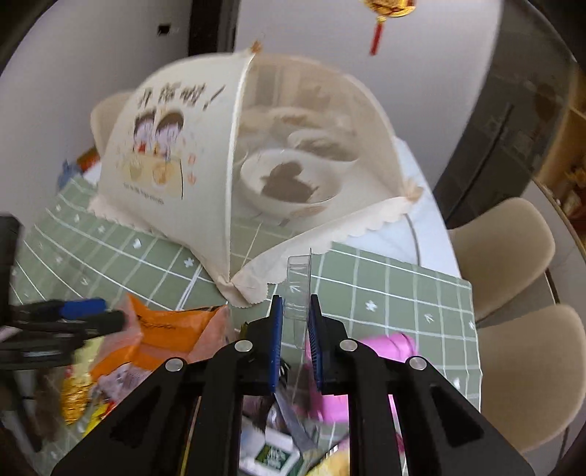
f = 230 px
I need to know: is the spot at x=343, y=431 over 10 cm from the camera? -> Yes
farther from camera: the spot at x=180, y=233 or the spot at x=268, y=136? -> The spot at x=268, y=136, I'd say.
From the camera, how far is the spot at x=454, y=306, in cm? -> Close to 28.7 cm.
What's the camera depth reading for the spot at x=457, y=158, in cm? -> It's 126.1 cm away.
